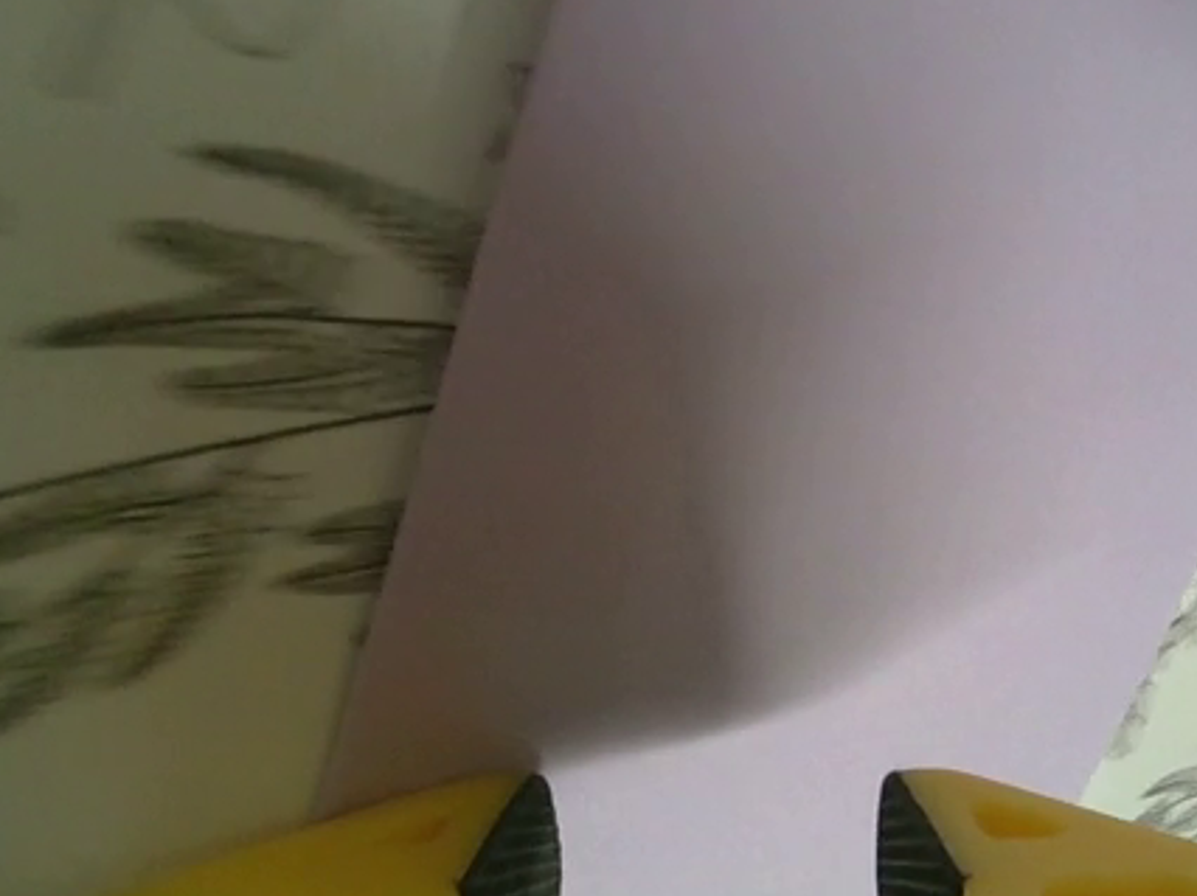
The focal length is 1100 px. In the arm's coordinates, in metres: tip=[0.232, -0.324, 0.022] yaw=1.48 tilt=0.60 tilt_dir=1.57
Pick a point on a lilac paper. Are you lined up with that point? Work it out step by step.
Lilac paper: pixel (956, 108)
Spot straight below the gripper: (664, 763)
Gap right in the image ≈ 0.030 m
Gap up in the image ≈ 0.056 m
Image right, in the arm's axes = (cos(yaw), sin(yaw)) = (cos(1.48), sin(1.48)) = (0.091, 0.996)
Image up, in the arm's axes = (-sin(yaw), cos(yaw)) = (-0.996, 0.091)
Move = gap right · image right + gap up · image up = 0.030 · (0.091, 0.996) + 0.056 · (-0.996, 0.091) = (-0.053, 0.035) m
Target = tip + move = (0.232, -0.324) + (-0.053, 0.035) = (0.179, -0.289) m
Distance to move = √((-0.053)² + 0.035²) = 0.064 m
Lined up (within 0.02 m)? 0.064 ≥ 0.02, so no
